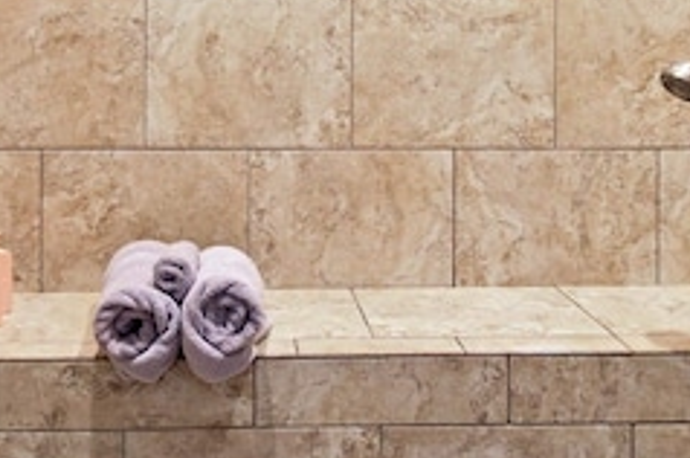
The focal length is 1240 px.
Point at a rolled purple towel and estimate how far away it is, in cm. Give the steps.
Location: (137, 314)
Opposite edges: (129, 244), (143, 381)
Apparent size = sqrt((143 - 129)^2 + (381 - 244)^2) = 138 px
True size ≈ 16.1 cm
Depth = focal length * true size / apparent size = 1240 * 16.1 / 138 = 144.7 cm
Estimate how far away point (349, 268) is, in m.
1.825
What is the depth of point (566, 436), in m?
1.520
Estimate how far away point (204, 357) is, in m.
1.435
